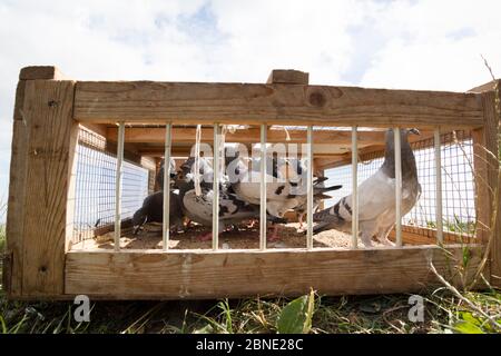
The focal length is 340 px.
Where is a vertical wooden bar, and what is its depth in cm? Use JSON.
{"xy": [46, 185], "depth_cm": 67.3}
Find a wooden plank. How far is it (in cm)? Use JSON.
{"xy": [258, 273], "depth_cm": 69.5}
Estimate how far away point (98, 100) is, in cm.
70.3
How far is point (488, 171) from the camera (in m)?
0.757
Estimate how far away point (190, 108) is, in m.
0.712
